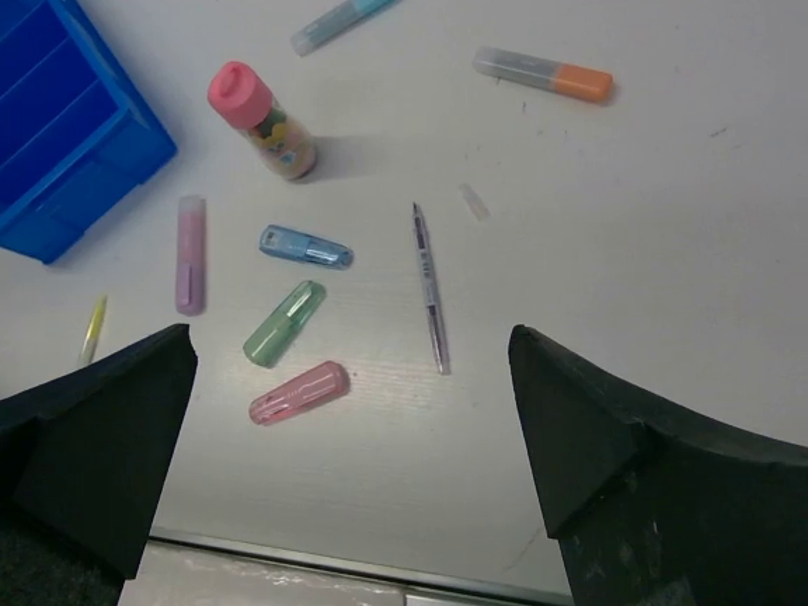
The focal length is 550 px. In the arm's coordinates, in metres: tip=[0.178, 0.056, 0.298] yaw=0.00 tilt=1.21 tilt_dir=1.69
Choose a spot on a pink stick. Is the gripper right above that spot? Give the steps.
Pink stick: pixel (299, 392)
Spot straight below the gripper: (487, 410)
Offset right in the image ~ -0.145 m
Offset up in the image ~ 0.017 m
Image right, in the arm's axes = (cos(yaw), sin(yaw)) = (cos(0.00), sin(0.00)) = (1.000, 0.000)
Image up, in the arm's axes = (-sin(yaw), cos(yaw)) = (0.000, 1.000)
Move = offset right * image right + offset up * image up = -0.145 * (1.000, 0.000) + 0.017 * (0.000, 1.000) = (-0.145, 0.017) m
Target = tip + move = (0.178, 0.056) + (-0.145, 0.017) = (0.033, 0.073) m
Distance to move = sqrt((-0.145)**2 + 0.017**2) = 0.146 m
Lined up (within 0.02 m)? 0.146 >= 0.02, so no
